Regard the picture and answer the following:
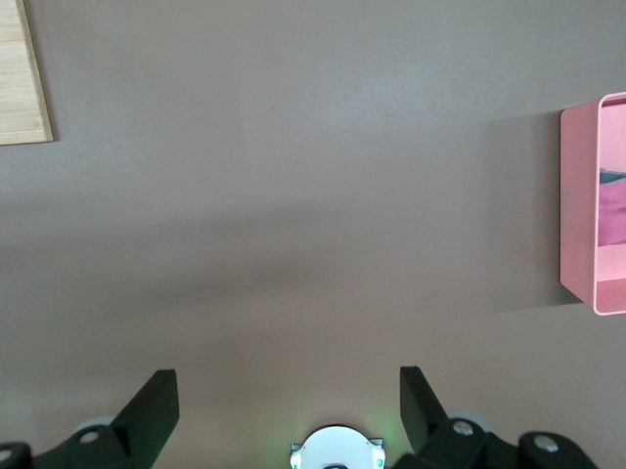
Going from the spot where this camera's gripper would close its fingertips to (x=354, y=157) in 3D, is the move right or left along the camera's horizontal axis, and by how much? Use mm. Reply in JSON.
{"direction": "right", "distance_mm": 76}

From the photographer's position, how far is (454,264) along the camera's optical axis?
66.3 centimetres

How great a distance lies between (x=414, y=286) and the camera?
26.56 inches

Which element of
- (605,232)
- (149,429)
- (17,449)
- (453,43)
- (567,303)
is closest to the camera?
(17,449)

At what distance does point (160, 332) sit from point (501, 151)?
684mm

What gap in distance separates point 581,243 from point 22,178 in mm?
933

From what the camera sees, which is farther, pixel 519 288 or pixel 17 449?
pixel 519 288

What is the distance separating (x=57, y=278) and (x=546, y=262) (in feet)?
2.894

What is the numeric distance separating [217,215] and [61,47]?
363mm

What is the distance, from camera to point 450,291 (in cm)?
67.5

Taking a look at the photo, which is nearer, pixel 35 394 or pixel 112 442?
pixel 112 442

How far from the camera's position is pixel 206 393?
740 millimetres

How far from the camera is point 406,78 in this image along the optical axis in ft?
1.953

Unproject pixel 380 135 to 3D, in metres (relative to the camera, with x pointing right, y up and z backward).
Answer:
(0.107, 0.165, -0.617)

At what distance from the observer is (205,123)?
62.2cm

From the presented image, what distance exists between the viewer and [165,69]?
0.605m

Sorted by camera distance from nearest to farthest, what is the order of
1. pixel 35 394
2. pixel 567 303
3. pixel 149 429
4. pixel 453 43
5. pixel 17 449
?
pixel 17 449 < pixel 149 429 < pixel 453 43 < pixel 567 303 < pixel 35 394

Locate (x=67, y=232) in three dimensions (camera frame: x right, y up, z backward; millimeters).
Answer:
(-443, 7, -672)

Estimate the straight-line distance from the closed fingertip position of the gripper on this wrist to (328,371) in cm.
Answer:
59.1

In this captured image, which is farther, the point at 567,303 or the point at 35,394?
the point at 35,394

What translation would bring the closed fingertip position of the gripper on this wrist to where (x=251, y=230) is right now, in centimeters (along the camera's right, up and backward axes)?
(-10.0, 7.0, -49.7)

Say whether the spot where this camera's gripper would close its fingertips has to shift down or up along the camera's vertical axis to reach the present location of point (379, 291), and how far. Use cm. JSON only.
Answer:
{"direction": "down", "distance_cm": 4.0}

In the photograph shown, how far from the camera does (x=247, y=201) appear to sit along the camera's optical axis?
64.9 centimetres

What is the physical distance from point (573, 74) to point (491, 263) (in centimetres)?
32.4

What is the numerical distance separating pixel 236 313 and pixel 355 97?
1.415 feet

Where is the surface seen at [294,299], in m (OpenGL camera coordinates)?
(-0.037, -0.115, -0.688)

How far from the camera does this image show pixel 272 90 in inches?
23.88
